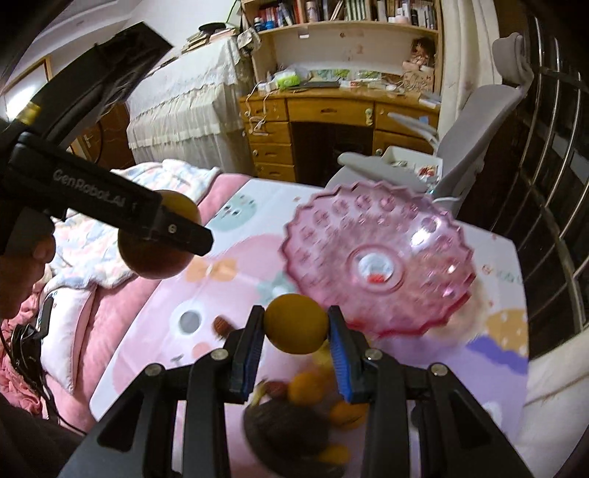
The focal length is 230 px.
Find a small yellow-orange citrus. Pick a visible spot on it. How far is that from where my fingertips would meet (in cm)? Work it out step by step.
Where the fingertips would meet: at (297, 315), depth ≈ 12.9 cm
Small yellow-orange citrus: at (296, 324), depth ≈ 10.7 cm
Forward = object depth - fingertip depth = 10.7 - 12.9 = -2.2 cm
Right of the fingertips ≈ 0.0 cm
Down from the fingertips ≈ -0.2 cm
Straight-line distance = √(forward² + right² + down²) = √((-2.2)² + 0.0² + (-0.2)²) = 2.2 cm
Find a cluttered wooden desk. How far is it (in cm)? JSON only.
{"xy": [331, 110], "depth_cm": 100.4}
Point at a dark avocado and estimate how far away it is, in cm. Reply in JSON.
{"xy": [285, 427], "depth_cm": 17.0}
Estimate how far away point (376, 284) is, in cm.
31.7
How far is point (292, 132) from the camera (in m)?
1.227
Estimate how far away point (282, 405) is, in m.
0.192
